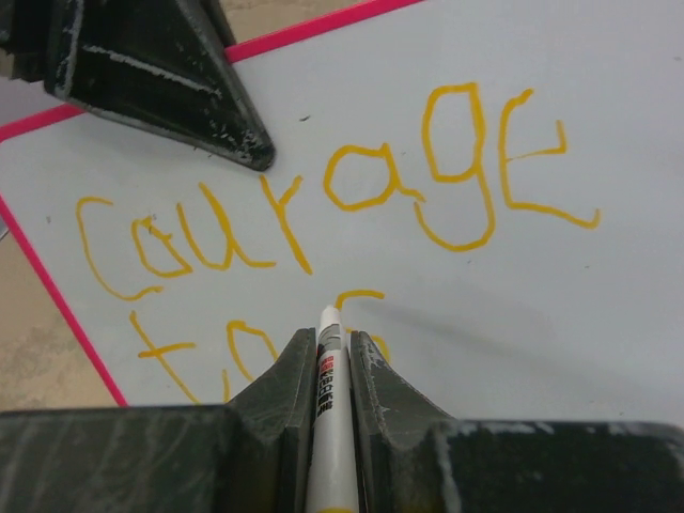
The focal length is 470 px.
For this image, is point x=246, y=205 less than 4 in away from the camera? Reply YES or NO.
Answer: NO
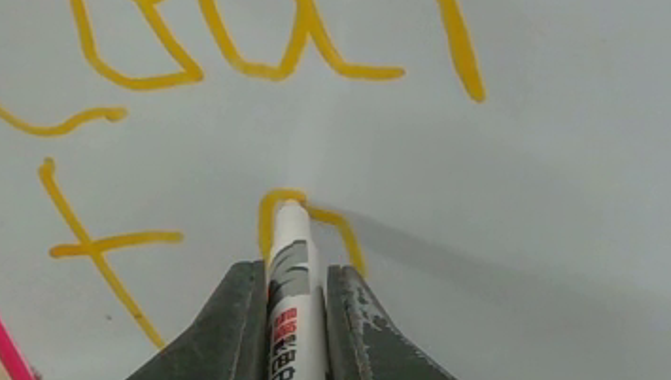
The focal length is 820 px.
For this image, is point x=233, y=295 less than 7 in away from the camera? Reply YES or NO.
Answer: YES
